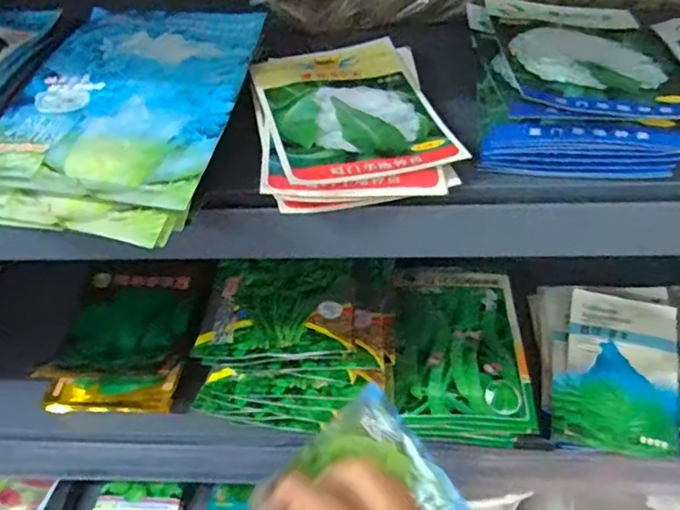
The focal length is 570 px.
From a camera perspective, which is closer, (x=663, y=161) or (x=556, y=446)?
(x=663, y=161)

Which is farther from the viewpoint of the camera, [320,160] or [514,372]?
[514,372]

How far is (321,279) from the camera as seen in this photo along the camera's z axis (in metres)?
0.524

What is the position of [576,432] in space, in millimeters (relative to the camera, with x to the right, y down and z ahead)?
(208, 156, 503)

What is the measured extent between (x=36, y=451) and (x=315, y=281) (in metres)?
0.322

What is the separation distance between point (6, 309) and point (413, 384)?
47.0cm

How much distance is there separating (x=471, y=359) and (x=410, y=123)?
286 mm

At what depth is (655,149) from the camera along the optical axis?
0.267 metres

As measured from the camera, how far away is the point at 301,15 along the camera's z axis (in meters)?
0.386

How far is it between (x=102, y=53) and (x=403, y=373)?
1.152 ft

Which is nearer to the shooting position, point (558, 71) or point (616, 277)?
point (558, 71)

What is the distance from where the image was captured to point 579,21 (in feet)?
1.123

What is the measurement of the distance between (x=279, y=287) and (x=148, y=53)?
24.1 cm

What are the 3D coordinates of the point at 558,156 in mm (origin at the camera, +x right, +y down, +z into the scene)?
(106, -48, 276)

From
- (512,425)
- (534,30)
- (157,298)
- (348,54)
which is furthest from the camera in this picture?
(157,298)

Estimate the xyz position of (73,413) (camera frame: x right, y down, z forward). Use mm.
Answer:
(-262, 156, 561)

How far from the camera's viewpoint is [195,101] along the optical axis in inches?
12.44

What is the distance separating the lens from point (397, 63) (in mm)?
344

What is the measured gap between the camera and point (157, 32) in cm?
35.6

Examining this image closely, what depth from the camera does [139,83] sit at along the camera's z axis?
12.76 inches

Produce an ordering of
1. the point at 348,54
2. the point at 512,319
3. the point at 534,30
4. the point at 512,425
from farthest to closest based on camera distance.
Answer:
1. the point at 512,319
2. the point at 512,425
3. the point at 348,54
4. the point at 534,30

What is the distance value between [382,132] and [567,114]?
0.089m

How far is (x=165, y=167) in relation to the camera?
27.5 cm
